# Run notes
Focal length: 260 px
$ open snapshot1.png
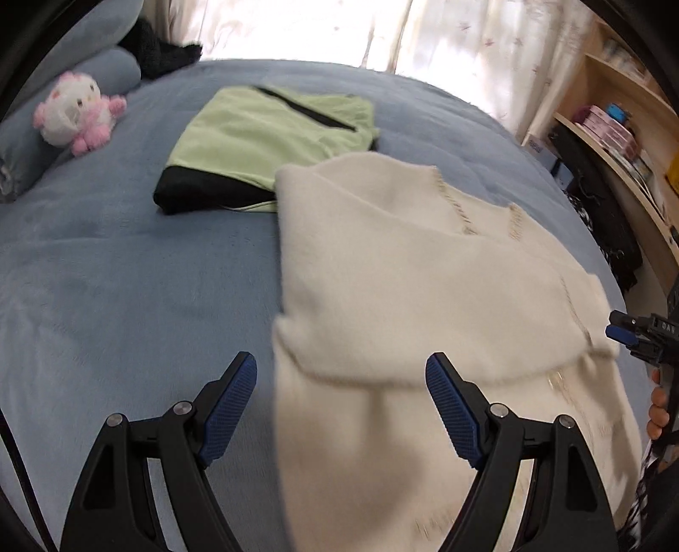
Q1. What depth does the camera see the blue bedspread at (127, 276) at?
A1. The depth of the blue bedspread at (127, 276) is 0.182 m.

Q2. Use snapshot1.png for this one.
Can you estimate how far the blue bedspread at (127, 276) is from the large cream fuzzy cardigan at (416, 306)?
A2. The blue bedspread at (127, 276) lies at a distance from the large cream fuzzy cardigan at (416, 306) of about 0.257 m.

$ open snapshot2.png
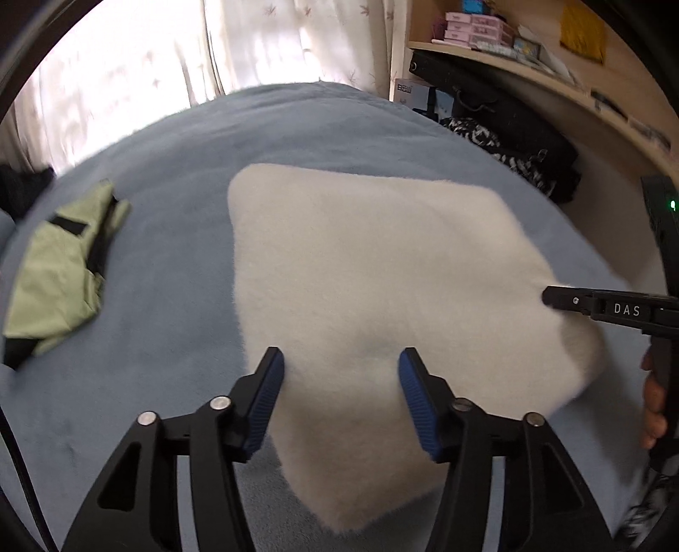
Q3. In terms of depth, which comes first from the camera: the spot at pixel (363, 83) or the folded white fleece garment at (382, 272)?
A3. Between the spot at pixel (363, 83) and the folded white fleece garment at (382, 272), the lens is nearest to the folded white fleece garment at (382, 272).

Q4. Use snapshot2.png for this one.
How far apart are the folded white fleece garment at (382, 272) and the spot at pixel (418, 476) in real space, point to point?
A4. The folded white fleece garment at (382, 272) and the spot at pixel (418, 476) sit about 0.119 m from each other.

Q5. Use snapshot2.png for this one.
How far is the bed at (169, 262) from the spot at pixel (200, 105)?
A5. Taking depth into account, the bed at (169, 262) and the spot at pixel (200, 105) are 0.932 m apart.

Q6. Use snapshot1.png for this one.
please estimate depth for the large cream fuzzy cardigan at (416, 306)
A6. The depth of the large cream fuzzy cardigan at (416, 306) is 0.202 m.

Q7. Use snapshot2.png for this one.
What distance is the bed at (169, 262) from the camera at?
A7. The bed at (169, 262) appears at a camera distance of 0.263 m.

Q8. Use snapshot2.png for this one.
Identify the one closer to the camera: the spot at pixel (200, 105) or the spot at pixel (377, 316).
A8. Checking the spot at pixel (200, 105) against the spot at pixel (377, 316), the one with less depth is the spot at pixel (377, 316).

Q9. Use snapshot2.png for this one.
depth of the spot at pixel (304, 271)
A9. The distance from the camera to the spot at pixel (304, 271) is 0.159 m.

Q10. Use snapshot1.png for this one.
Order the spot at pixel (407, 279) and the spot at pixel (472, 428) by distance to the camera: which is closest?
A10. The nearer to the camera, of the spot at pixel (407, 279) and the spot at pixel (472, 428), is the spot at pixel (472, 428).

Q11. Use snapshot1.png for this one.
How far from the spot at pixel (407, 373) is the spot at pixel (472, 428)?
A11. The Euclidean distance from the spot at pixel (472, 428) to the spot at pixel (407, 373) measures 0.105 m.

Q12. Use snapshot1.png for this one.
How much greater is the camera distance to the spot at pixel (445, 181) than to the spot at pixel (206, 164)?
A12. Taking the spot at pixel (206, 164) as the reference, the spot at pixel (445, 181) is farther away by 0.134 m.

